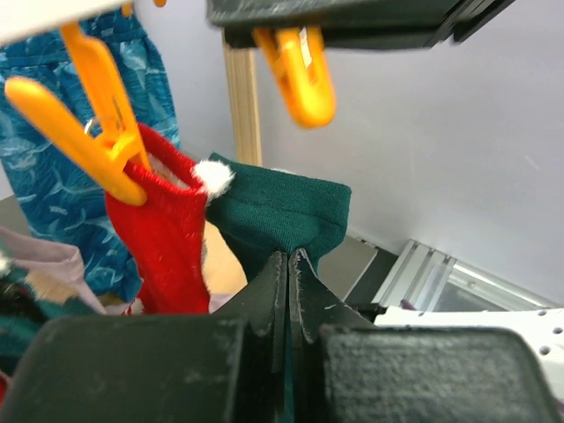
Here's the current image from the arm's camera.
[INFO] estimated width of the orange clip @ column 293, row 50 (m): 0.020
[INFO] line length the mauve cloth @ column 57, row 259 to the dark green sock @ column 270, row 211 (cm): 34.6
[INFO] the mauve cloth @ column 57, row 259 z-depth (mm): 379
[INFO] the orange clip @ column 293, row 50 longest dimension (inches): 1.3
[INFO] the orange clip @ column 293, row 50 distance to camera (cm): 11.6
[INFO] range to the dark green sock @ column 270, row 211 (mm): 145
